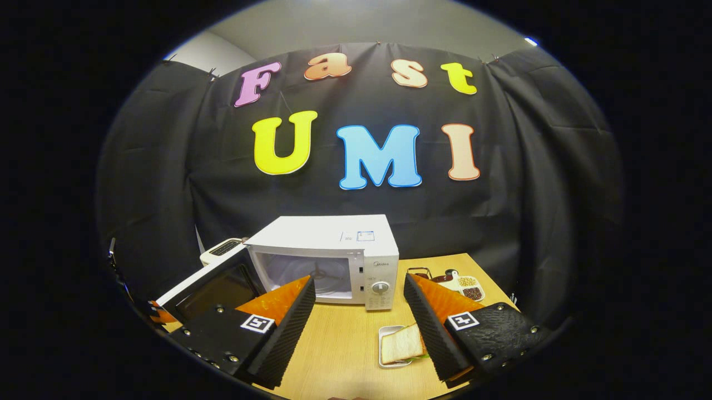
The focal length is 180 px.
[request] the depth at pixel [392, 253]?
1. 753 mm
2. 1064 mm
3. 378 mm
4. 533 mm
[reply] 3. 378 mm
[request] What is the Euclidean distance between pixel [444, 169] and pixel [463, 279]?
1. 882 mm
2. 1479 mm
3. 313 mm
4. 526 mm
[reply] 4. 526 mm
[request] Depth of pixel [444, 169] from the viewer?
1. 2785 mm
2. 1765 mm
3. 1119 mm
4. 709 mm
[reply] 4. 709 mm
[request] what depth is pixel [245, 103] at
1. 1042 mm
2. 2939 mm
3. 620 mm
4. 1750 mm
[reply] 3. 620 mm
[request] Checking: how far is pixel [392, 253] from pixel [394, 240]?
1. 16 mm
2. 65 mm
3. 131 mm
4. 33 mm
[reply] 2. 65 mm
